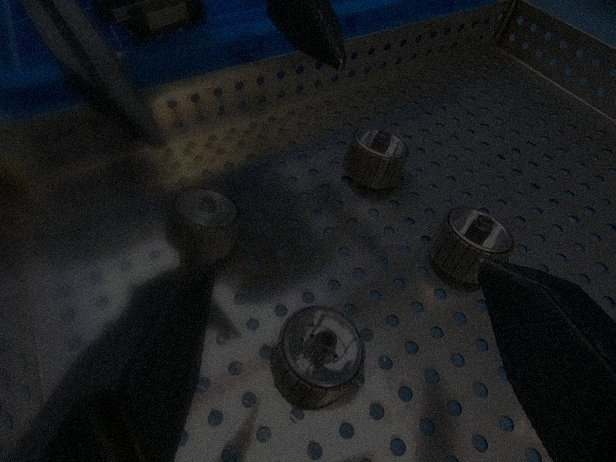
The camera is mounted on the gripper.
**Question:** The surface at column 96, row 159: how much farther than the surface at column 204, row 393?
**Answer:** 2.9 inches

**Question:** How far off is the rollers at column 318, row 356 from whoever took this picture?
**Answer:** 5.7 inches

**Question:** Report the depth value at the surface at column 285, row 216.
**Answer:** 8.6 inches

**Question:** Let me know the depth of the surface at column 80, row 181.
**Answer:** 8.9 inches

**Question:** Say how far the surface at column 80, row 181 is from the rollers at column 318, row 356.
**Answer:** 7.1 inches

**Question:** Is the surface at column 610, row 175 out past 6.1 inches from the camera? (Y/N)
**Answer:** Y

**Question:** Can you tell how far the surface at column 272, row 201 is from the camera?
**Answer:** 8.9 inches

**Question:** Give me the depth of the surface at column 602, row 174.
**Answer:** 9.8 inches

